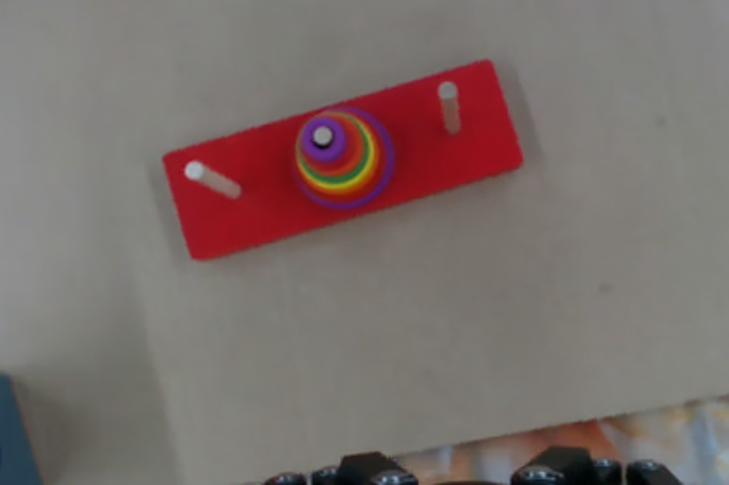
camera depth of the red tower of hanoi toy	43.5 centimeters
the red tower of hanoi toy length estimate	17.6 centimeters
